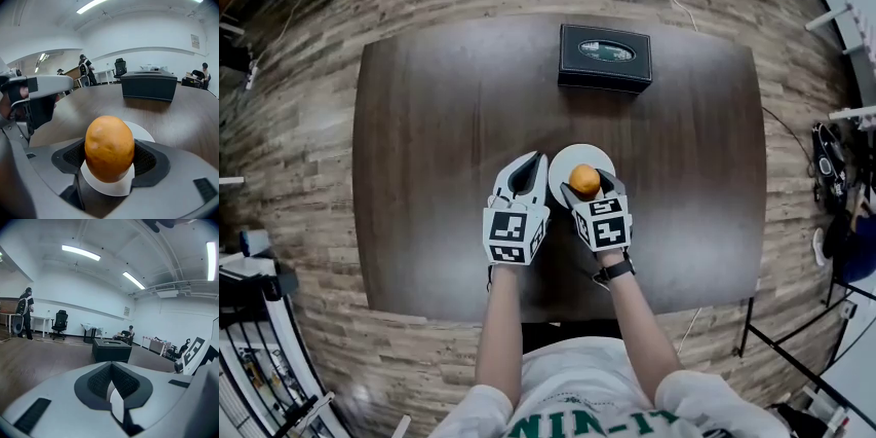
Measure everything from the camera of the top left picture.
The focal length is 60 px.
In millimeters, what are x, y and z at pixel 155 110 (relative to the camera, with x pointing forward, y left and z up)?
(196, -154, -4)

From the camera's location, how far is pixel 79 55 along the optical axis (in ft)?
10.093

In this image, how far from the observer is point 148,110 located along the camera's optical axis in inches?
8.13

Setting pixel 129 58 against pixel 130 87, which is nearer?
pixel 130 87

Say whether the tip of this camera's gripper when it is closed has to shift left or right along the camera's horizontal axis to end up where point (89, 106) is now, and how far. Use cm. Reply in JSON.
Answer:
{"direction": "left", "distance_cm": 8.8}

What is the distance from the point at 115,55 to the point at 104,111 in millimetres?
3534

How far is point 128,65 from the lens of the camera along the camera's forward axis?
2.705 m

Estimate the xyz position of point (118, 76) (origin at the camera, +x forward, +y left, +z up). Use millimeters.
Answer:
(2697, -416, 1499)

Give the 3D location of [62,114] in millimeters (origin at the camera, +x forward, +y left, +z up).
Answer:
(322, 266, -27)

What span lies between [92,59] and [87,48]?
65.9 cm

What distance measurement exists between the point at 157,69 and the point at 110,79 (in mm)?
2366

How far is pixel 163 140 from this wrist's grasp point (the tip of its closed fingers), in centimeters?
13.7

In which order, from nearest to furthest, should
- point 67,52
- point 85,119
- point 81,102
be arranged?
point 85,119, point 81,102, point 67,52

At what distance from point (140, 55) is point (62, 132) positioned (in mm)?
3545

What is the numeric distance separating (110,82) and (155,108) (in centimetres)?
372.5

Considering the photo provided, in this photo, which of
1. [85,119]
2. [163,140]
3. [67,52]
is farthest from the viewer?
[67,52]

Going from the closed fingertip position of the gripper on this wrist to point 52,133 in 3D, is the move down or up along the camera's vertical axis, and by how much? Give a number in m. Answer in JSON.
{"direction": "down", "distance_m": 0.053}

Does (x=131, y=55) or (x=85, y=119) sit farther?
(x=131, y=55)

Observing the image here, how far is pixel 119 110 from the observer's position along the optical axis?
9.60 inches

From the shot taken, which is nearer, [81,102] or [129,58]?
[81,102]

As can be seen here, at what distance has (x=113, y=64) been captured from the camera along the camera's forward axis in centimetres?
292.6

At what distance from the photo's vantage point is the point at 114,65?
2916 millimetres

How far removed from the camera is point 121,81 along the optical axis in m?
0.258

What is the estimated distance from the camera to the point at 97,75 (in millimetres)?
3563

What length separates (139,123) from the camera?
0.578 feet

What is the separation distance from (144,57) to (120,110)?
3.378m

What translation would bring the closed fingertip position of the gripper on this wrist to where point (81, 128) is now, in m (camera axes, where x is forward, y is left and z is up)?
(0.104, 0.090, -0.017)
